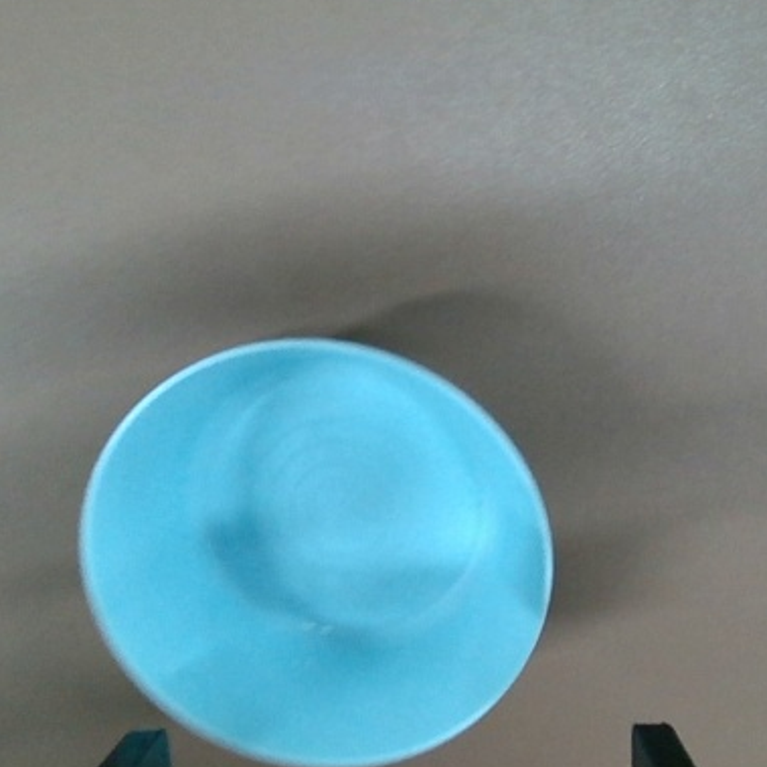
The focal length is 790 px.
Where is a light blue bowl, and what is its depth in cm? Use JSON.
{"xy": [316, 545], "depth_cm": 24.9}
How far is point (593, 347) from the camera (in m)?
0.229
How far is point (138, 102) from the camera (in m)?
0.212
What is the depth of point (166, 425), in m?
0.213
